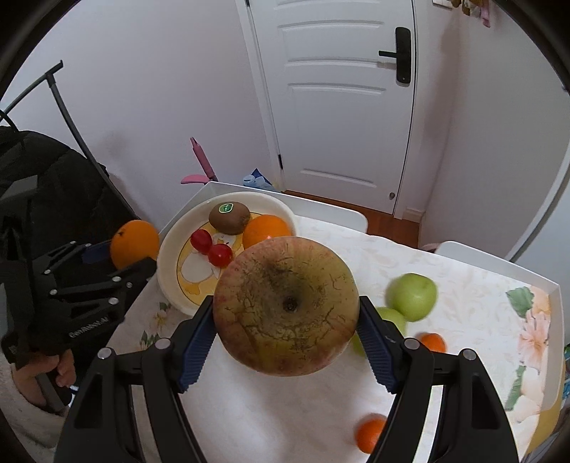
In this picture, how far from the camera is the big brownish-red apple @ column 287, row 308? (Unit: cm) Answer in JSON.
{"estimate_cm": 9}
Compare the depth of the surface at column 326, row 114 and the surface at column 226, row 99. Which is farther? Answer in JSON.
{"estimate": "surface at column 326, row 114"}
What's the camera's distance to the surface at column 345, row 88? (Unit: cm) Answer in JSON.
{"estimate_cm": 80}
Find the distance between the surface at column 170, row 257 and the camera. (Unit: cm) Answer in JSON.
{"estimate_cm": 28}
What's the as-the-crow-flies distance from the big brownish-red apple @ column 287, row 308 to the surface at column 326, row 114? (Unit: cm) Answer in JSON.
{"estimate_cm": 111}
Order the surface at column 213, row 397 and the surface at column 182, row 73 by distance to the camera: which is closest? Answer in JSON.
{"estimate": "surface at column 213, row 397"}
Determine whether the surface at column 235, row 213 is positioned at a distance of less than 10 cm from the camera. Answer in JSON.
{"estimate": false}
